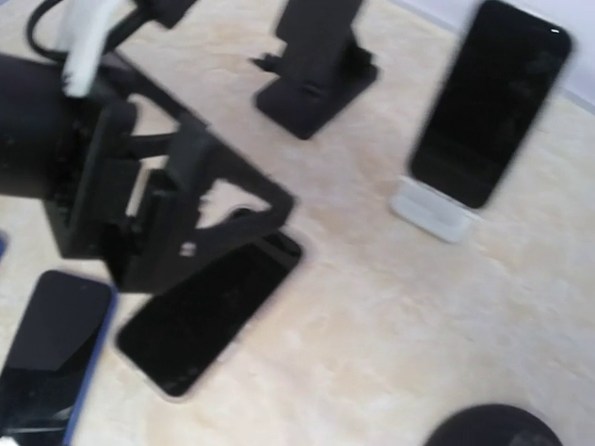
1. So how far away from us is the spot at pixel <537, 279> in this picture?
360 millimeters
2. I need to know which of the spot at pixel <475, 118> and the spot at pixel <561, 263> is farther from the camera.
the spot at pixel <561, 263>
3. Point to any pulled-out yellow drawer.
not in view
